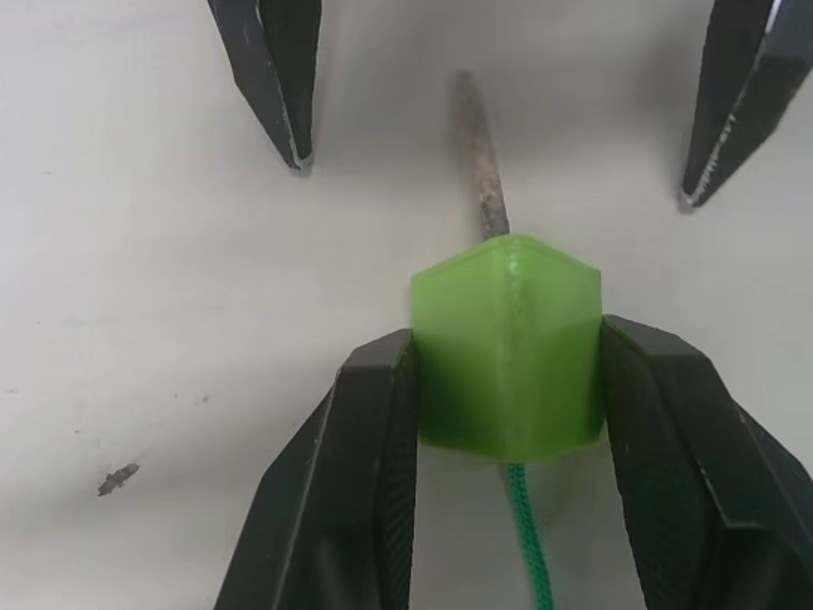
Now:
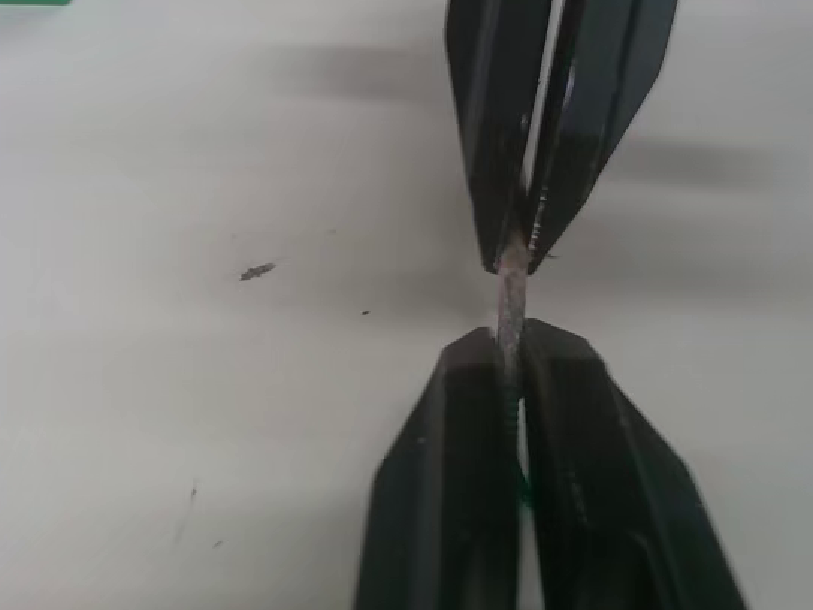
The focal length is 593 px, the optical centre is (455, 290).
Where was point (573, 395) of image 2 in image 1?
on the gripper
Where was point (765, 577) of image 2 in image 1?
out of view
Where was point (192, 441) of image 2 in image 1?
out of view
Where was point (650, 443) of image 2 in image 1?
on the gripper
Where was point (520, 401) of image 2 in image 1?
on the gripper
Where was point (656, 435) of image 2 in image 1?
on the gripper
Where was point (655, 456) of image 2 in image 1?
on the gripper
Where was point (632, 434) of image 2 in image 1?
on the gripper
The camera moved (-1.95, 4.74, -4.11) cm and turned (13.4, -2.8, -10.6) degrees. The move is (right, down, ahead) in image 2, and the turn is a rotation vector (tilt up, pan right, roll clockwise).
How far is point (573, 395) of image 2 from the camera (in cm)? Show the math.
Same point in image 1: it moves with the camera, so can't triangulate
Depth ~ 7.2 cm
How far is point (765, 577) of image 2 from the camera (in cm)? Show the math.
Same point in image 1: out of view, so can't triangulate
Depth ~ 9.6 cm
